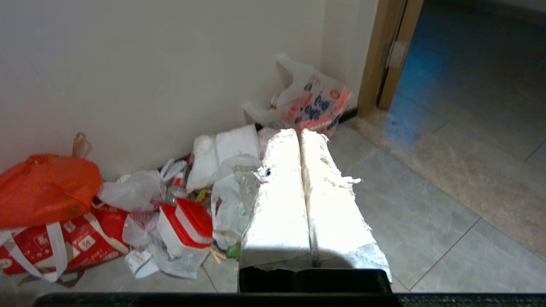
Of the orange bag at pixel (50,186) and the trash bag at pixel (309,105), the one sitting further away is the trash bag.
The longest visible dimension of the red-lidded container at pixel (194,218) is 6.8 inches.
